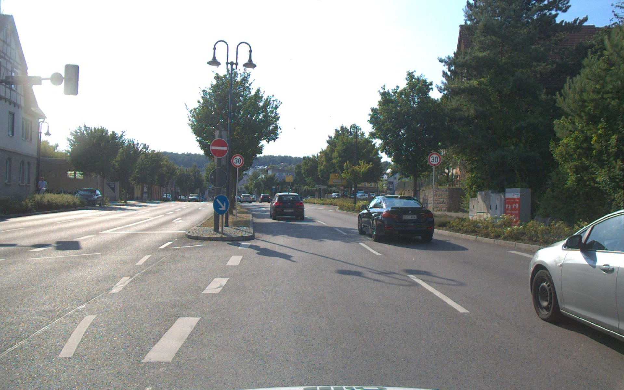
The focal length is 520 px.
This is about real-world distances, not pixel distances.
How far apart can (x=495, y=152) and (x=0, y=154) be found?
30.0 m

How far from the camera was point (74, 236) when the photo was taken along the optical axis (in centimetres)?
1696

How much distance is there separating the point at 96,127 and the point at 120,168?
10.0 meters

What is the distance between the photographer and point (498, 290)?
8304 millimetres

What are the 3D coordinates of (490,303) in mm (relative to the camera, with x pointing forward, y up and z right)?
(7262, -1474, 2407)

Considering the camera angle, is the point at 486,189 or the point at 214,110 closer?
the point at 486,189

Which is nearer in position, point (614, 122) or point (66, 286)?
point (66, 286)

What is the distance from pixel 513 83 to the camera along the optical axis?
24.0 metres

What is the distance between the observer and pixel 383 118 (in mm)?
25993

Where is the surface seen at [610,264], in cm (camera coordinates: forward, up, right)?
(514, -68, 288)

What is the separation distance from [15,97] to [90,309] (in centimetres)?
3485

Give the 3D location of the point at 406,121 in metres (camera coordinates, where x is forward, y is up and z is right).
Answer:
(25.22, 3.24, 4.27)

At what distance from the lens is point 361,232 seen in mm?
19615

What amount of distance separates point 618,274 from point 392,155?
22912 millimetres

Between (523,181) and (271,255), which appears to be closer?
(271,255)

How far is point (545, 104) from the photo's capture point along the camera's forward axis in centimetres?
2688

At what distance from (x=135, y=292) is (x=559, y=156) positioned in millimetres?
15714

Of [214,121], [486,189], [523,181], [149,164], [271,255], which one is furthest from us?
[149,164]

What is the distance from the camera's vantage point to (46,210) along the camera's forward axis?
32.9 m

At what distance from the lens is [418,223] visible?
50.1 ft

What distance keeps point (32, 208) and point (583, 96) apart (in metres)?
28.3

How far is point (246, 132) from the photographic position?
1108 inches

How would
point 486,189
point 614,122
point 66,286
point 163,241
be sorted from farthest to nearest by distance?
point 486,189 > point 614,122 > point 163,241 > point 66,286
